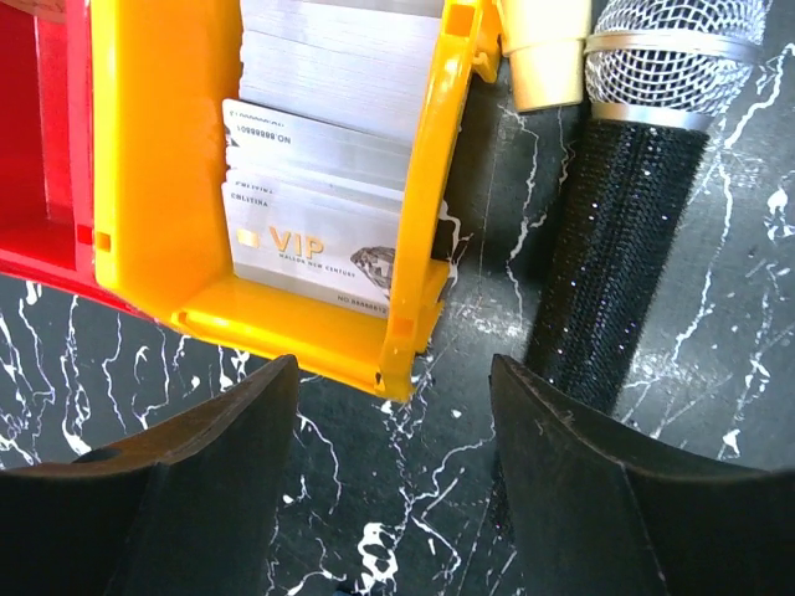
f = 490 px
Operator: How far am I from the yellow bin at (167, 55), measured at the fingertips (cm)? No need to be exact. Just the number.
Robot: 13
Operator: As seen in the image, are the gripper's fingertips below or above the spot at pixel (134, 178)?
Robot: below
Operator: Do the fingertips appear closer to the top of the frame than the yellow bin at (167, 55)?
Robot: no
